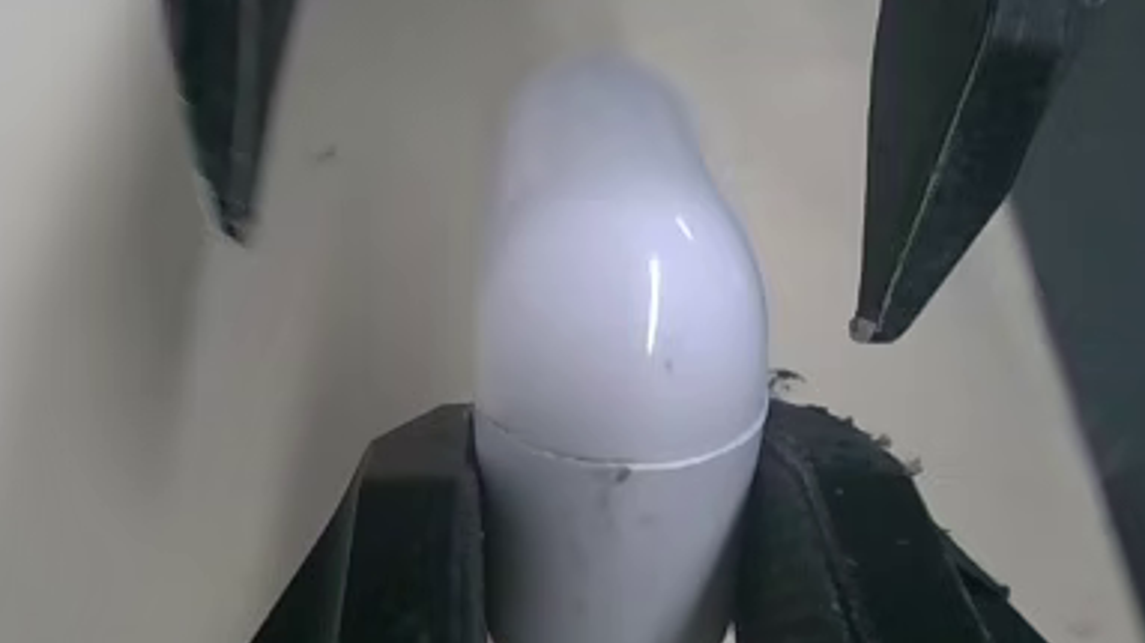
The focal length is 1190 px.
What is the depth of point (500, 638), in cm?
8.4
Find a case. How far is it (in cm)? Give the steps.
Pixel: (620, 435)
Edge pixels: (476, 385), (766, 385)
Size in the image = 766 - 476 = 290 px
True size: about 1.9 cm
Depth = focal length * true size / size in the image = 1190 * 1.9 / 290 = 7.8 cm
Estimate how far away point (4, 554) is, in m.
0.155
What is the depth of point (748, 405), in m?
0.078
